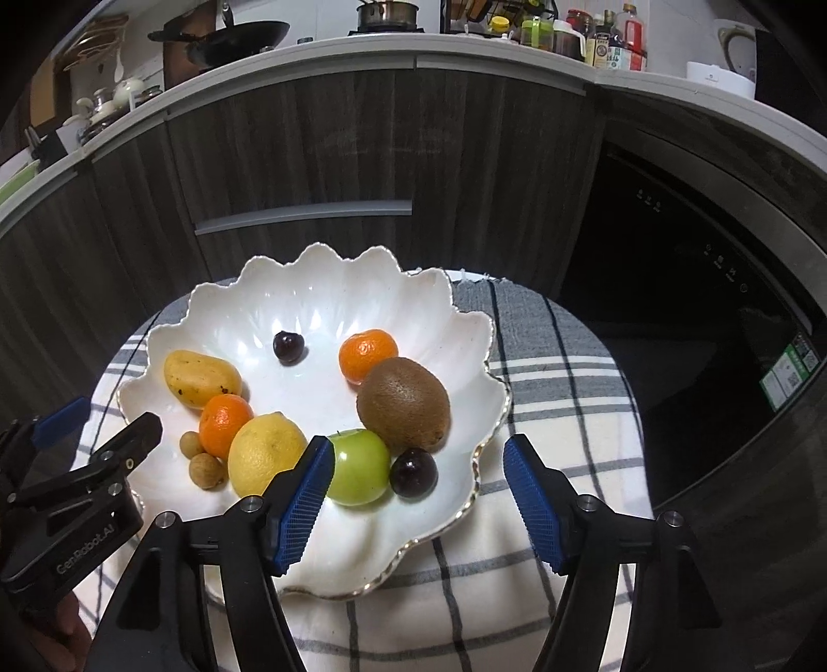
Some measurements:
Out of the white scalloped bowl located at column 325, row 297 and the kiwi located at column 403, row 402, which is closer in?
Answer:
The kiwi.
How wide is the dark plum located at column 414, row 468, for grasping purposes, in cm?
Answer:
3 cm.
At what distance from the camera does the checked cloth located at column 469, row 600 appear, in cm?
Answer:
15 cm.
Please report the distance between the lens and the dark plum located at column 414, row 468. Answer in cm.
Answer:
17 cm.
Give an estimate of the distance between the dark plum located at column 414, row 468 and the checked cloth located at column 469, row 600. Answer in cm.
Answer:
10 cm.
